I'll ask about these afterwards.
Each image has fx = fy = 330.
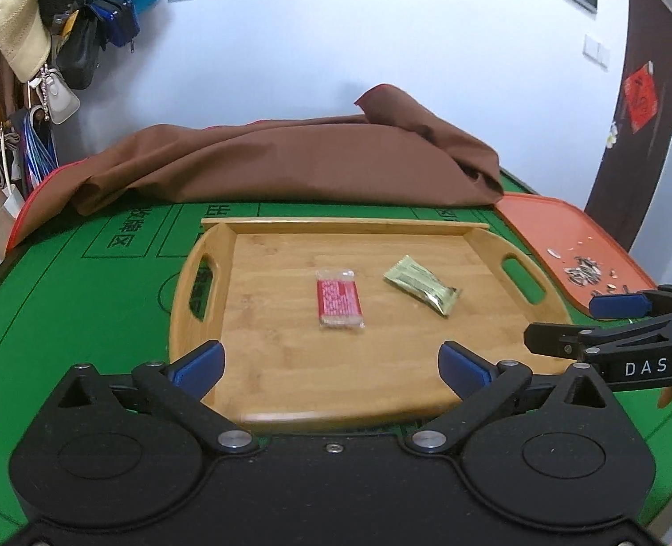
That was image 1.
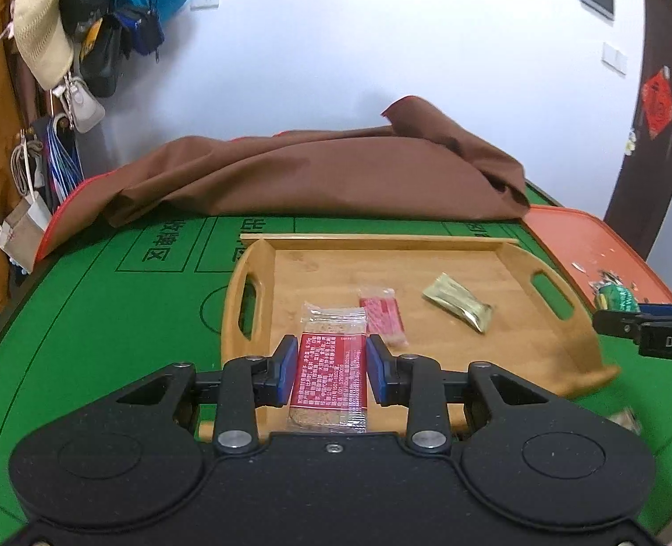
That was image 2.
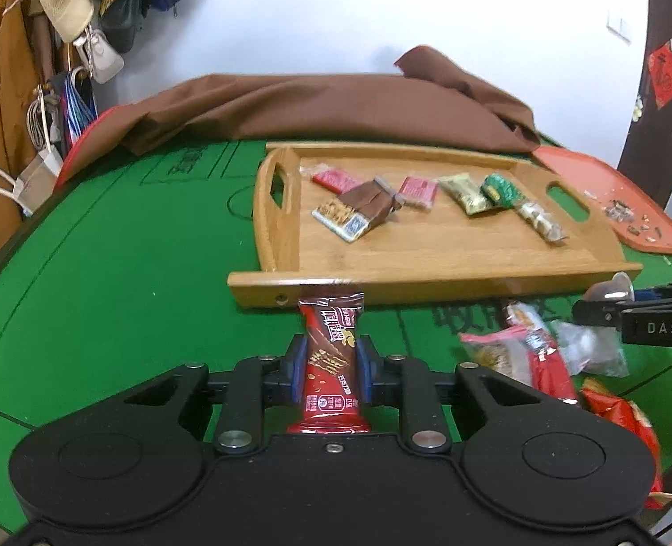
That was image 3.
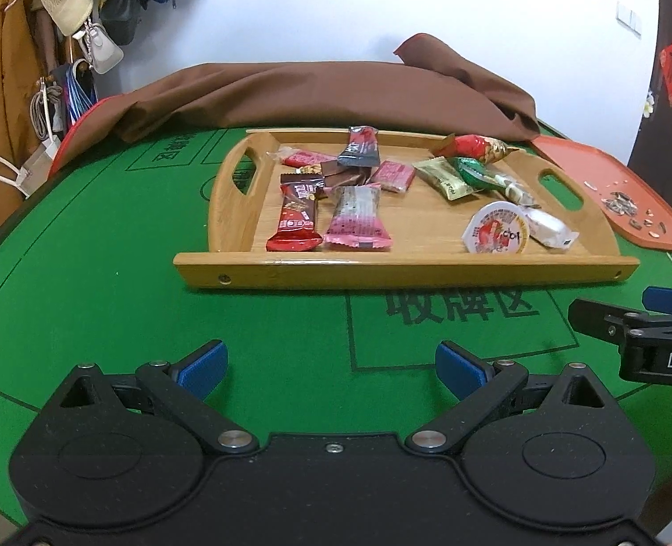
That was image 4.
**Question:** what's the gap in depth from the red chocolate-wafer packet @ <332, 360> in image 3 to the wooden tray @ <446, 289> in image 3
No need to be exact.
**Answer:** 7 centimeters

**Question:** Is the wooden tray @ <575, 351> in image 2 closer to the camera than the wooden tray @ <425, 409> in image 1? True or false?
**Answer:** false

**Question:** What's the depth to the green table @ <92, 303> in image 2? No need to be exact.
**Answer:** 30 centimeters

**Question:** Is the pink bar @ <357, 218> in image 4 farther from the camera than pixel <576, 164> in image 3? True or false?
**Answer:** false

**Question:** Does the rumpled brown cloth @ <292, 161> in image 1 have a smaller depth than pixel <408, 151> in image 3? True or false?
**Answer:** false

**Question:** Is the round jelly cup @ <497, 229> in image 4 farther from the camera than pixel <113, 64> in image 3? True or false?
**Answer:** false

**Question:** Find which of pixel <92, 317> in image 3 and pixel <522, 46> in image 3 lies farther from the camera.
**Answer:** pixel <522, 46> in image 3

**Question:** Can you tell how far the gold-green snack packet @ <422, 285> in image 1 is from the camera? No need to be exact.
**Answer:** 32 centimeters

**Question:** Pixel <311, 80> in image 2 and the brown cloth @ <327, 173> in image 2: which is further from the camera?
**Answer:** pixel <311, 80> in image 2

